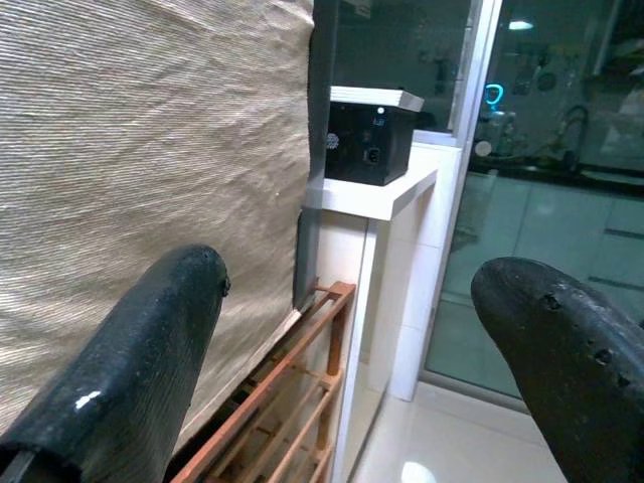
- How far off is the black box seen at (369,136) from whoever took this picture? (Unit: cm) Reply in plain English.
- Around 69.2 centimeters.
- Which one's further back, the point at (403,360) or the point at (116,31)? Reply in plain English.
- The farther one is the point at (403,360).
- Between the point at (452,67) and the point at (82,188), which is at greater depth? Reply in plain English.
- The point at (452,67) is the more distant one.
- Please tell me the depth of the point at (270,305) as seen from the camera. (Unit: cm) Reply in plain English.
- About 42.6 centimeters.
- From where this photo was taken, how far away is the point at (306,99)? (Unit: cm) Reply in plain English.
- It's roughly 41.4 centimeters from the lens.
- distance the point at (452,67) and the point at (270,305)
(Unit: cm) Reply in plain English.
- 80.2 centimeters or so.
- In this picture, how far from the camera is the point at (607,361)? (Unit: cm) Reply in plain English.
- Approximately 6.3 centimeters.
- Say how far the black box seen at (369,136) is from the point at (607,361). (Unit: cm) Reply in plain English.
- It comes to 65.7 centimeters.
